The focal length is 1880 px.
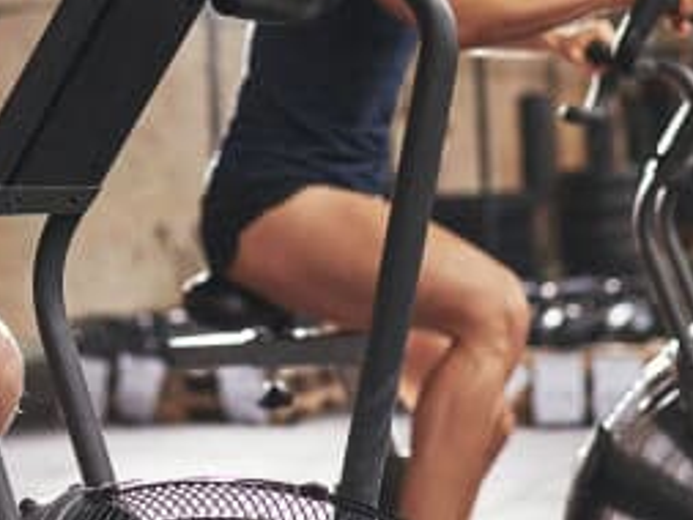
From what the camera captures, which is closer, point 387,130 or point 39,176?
point 39,176

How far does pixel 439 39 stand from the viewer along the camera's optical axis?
1.39 meters

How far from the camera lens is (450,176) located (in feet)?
55.7

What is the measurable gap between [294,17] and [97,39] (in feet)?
0.88

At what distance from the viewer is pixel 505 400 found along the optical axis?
2.74 m

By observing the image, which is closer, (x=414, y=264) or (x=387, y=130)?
(x=414, y=264)

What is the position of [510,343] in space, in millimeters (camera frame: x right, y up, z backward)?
(229, -116, -2681)

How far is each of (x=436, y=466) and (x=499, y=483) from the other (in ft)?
11.2

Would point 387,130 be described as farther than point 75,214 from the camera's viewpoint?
Yes

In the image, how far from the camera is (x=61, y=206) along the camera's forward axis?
138 cm

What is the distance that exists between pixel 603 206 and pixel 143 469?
5.63 m

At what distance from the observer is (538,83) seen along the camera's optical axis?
19.3 metres

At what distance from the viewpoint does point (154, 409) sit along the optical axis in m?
8.22

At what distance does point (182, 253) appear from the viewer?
495 inches

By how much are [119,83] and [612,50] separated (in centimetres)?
133

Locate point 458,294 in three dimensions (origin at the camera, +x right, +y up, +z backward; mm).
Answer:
(155, -47, -2639)

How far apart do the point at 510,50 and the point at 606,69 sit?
216 mm

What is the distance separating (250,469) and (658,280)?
406cm

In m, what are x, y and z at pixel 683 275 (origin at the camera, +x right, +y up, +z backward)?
(0.48, -0.02, -2.75)

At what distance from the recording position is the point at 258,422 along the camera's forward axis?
8.04 metres

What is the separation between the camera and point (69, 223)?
56.3 inches
